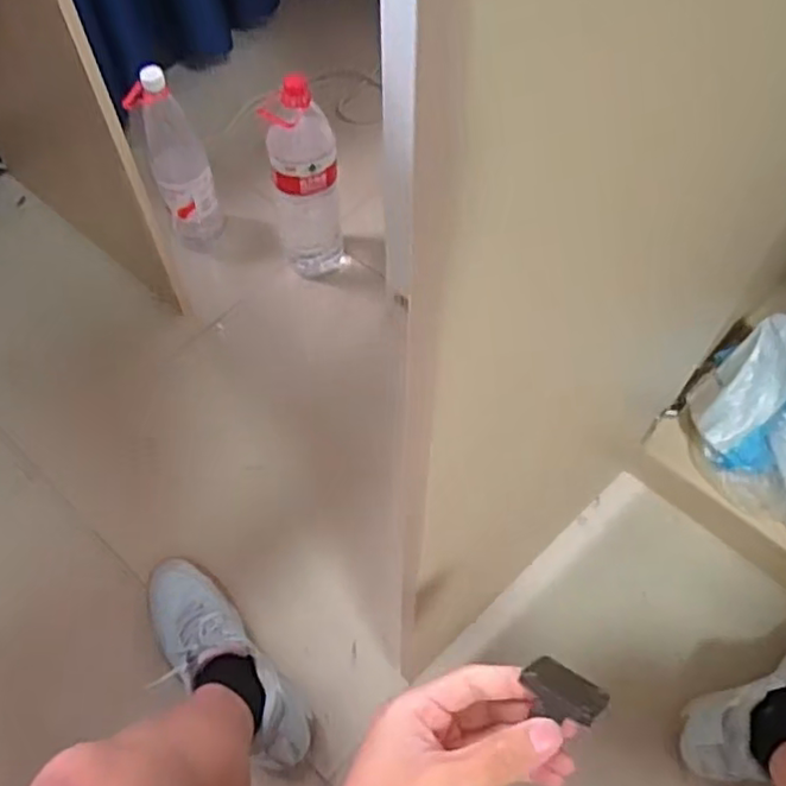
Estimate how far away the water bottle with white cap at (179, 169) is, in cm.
118.7
